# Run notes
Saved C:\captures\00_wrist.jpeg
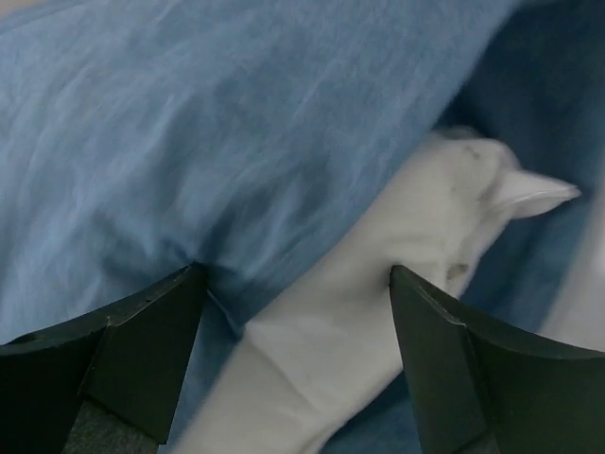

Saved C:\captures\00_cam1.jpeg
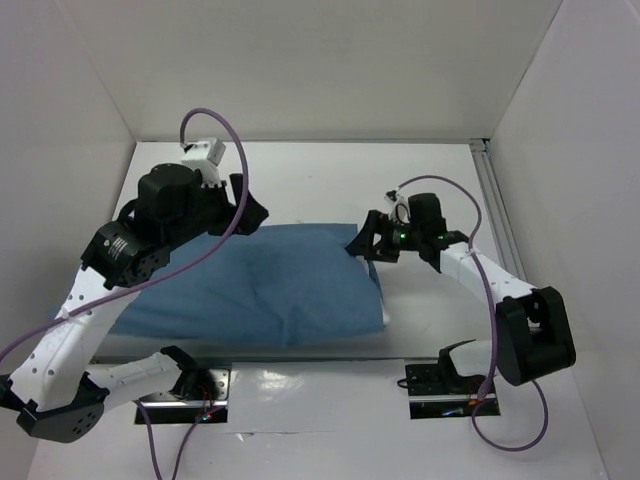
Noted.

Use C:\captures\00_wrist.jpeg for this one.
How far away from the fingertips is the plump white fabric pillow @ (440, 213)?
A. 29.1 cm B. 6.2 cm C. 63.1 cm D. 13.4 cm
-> B
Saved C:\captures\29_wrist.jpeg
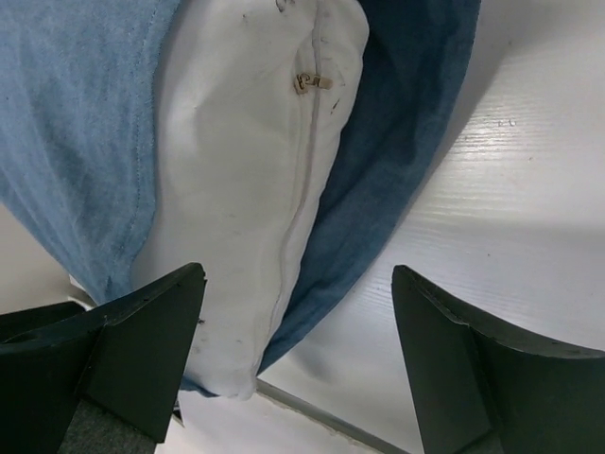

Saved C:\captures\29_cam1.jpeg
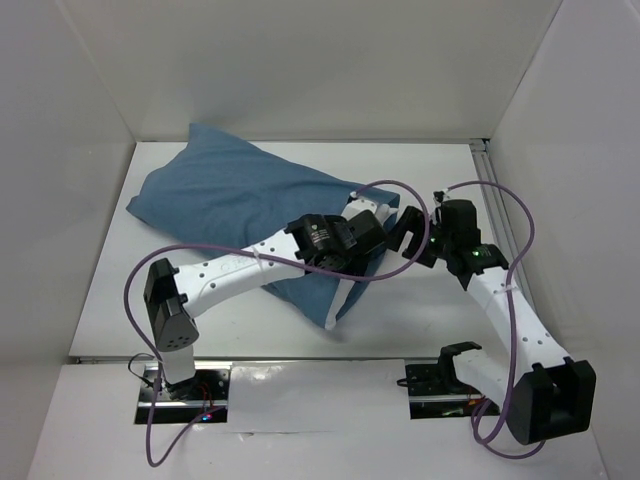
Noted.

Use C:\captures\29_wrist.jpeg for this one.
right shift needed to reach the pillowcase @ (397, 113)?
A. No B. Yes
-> B
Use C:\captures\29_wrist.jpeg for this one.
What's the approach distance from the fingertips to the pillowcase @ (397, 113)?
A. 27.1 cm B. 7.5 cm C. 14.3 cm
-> C
